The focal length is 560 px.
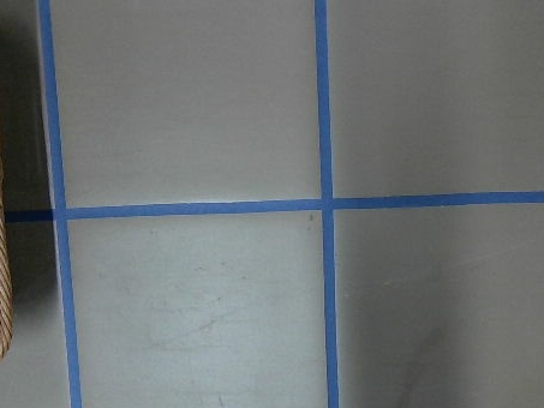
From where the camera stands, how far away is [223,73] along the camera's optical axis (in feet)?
1.62

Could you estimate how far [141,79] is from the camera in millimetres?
500

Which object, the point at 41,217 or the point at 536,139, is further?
the point at 41,217

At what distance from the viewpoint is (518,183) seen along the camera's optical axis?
0.48 metres

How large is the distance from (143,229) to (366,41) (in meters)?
0.26

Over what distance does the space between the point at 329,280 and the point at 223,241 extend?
101 millimetres

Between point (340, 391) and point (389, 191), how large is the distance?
7.47 inches

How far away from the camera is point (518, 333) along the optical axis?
1.591 ft

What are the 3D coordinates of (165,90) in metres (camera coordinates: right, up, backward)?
(-0.093, 0.099, -0.499)

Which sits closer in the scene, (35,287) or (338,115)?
(338,115)

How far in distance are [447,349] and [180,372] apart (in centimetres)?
24.6

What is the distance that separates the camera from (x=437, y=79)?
1.568 ft

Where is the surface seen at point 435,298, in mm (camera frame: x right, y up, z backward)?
(147, -85, -489)

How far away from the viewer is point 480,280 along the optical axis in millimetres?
485

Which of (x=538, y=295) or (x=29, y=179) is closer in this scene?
(x=538, y=295)

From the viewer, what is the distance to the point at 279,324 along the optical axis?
1.651 ft

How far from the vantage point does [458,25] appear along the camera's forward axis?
0.47 meters

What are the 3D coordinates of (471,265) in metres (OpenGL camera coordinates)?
(0.178, -0.055, -0.485)

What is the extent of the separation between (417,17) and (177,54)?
21.0 cm

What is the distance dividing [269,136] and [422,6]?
0.17 meters

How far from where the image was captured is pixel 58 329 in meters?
0.52
